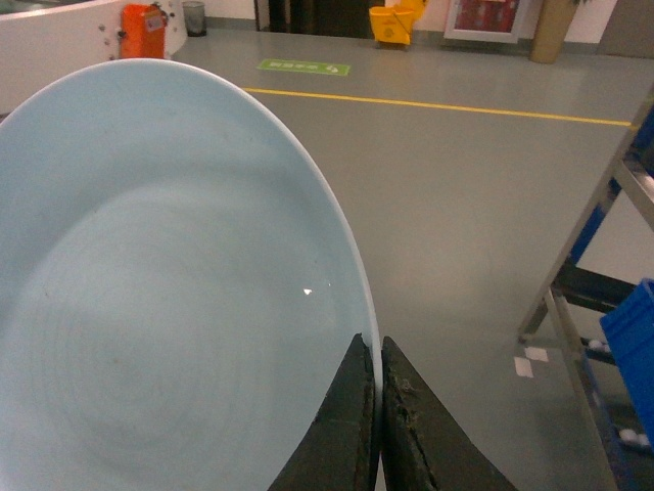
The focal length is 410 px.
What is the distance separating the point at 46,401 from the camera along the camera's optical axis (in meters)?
0.14

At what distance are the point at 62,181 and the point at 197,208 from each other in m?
0.05

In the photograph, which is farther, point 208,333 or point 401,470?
point 208,333

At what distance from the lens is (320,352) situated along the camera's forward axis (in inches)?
4.30

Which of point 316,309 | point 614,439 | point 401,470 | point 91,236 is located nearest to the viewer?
point 401,470

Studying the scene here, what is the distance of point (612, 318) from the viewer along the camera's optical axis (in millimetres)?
1029

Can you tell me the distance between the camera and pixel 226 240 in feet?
0.41

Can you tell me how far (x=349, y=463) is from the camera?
0.205ft

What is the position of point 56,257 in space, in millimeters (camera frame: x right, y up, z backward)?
(-98, -1, -145)

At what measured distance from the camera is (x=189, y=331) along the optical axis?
4.98 inches

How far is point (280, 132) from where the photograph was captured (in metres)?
0.10

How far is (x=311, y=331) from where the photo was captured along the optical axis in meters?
0.11

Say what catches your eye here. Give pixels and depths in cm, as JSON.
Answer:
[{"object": "pale sky-blue oval plastic tray", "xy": [152, 296], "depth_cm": 13.2}, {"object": "steel rack", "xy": [561, 268], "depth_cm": 112.4}]

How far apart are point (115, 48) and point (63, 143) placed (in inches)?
58.75

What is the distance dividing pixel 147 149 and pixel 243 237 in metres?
0.05

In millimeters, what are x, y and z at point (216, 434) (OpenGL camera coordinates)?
(-34, -52, -118)

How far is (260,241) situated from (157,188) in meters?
0.04

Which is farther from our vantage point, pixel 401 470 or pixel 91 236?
pixel 91 236
